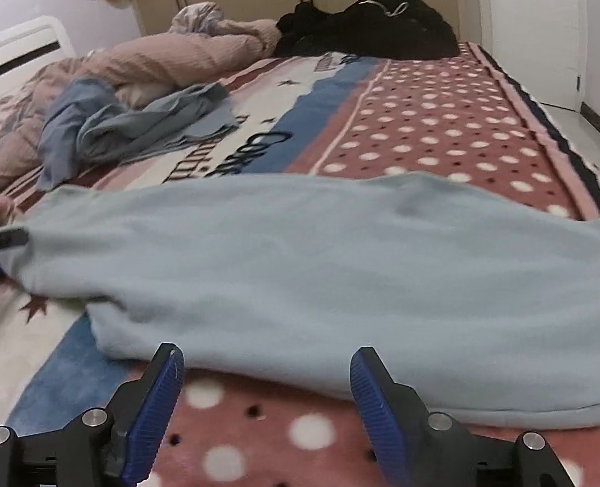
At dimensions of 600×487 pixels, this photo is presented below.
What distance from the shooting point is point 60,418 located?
14.9cm

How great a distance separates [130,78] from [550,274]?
0.997 meters

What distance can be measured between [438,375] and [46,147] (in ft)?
1.976

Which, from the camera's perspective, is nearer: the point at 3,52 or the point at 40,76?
the point at 40,76

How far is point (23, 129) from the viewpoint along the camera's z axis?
64.1 cm

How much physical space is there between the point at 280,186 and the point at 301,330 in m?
0.146

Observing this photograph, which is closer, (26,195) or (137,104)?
(26,195)

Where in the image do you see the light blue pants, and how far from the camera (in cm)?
[327,274], 20.6 cm

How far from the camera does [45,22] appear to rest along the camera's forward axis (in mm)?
1199

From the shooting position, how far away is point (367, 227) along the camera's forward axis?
0.759ft

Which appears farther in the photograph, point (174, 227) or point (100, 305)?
point (174, 227)

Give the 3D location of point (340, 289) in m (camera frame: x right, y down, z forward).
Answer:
(0.023, 0.026, 0.196)

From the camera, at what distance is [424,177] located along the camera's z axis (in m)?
0.239

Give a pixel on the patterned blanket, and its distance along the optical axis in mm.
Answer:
(439,123), 392 mm

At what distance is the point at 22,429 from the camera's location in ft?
0.466

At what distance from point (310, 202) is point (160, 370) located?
0.191 meters

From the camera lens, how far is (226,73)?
946 millimetres

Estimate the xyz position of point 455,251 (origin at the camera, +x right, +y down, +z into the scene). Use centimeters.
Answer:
(9.8, 0.4, 20.2)

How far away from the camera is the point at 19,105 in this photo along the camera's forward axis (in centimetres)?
74.6
